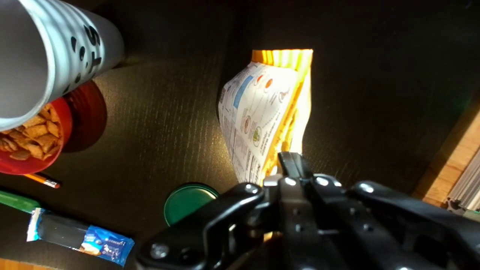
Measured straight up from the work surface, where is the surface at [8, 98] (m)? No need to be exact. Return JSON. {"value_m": 0.13}
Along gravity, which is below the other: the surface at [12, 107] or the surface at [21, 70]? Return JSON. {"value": "surface at [21, 70]"}
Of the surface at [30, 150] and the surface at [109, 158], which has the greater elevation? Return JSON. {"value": "surface at [30, 150]"}
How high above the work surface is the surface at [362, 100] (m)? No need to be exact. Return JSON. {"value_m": 0.00}
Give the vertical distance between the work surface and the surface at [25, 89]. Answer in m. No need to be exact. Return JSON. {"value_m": 0.11}
